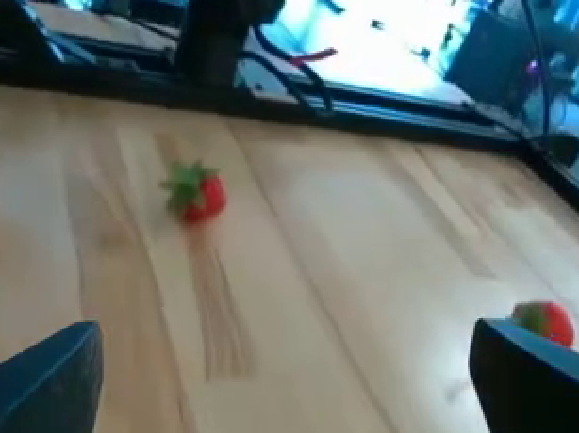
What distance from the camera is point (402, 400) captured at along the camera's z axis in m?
0.325

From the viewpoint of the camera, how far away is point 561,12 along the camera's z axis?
3543 mm

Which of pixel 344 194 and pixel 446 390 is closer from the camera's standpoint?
pixel 446 390

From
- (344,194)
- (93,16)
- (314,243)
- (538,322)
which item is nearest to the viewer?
(538,322)

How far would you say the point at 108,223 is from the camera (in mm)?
361

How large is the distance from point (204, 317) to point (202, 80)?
0.827 feet

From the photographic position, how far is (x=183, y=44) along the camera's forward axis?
0.507 metres

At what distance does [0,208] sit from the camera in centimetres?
33.9

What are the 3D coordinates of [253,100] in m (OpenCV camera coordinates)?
(-0.032, -0.099, 0.536)

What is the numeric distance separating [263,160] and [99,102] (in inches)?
5.34

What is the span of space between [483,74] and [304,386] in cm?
336.7

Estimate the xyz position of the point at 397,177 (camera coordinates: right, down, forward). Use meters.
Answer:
(0.092, -0.033, 0.547)

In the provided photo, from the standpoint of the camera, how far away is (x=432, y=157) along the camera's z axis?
61.1 cm

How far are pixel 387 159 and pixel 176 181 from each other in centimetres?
24.5

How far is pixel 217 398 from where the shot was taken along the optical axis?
0.283 m

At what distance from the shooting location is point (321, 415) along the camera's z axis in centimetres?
29.6

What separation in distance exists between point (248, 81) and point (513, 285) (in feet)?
0.904

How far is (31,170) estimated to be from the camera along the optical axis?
0.377m

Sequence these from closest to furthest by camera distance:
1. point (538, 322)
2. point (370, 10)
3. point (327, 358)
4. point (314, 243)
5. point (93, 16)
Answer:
point (327, 358)
point (538, 322)
point (314, 243)
point (93, 16)
point (370, 10)

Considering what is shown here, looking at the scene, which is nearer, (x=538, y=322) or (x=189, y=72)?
(x=538, y=322)

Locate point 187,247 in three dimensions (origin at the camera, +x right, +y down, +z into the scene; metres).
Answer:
(-0.062, 0.019, 0.368)

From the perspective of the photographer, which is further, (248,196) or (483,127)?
(483,127)

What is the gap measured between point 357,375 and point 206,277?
0.100 m
